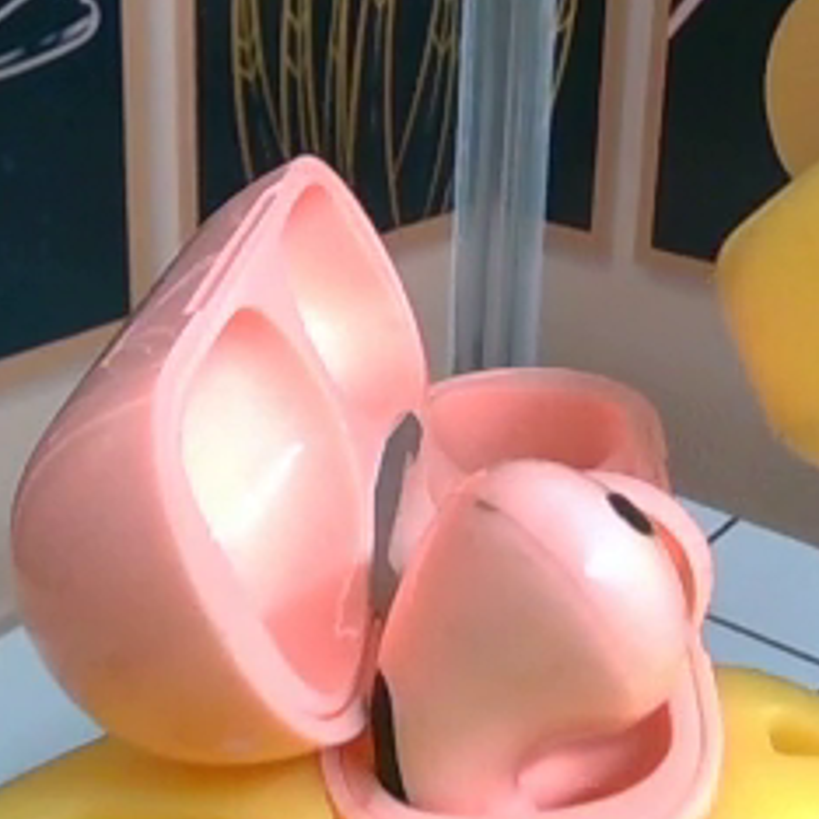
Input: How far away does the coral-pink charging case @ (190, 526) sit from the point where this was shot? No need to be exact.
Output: It's about 6 cm away.
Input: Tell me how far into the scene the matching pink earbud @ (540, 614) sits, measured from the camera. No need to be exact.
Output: About 7 cm from the camera.
